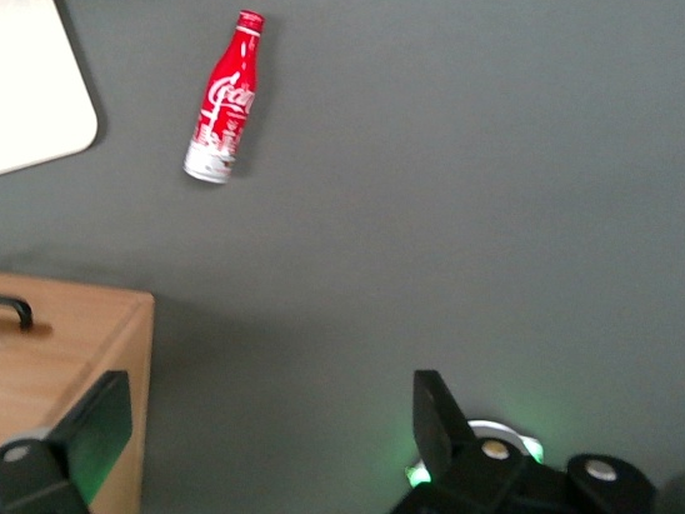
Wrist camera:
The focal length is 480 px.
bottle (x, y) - (226, 100)
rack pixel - Not in view.
